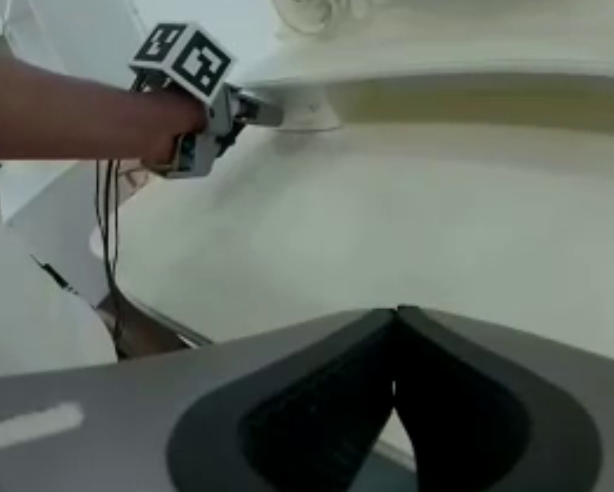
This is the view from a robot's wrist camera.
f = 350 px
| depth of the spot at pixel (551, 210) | 10 inches |
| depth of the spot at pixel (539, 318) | 8 inches |
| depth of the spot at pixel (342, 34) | 18 inches |
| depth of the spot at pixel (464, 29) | 13 inches |
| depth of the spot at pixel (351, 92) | 18 inches |
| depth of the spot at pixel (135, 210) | 23 inches |
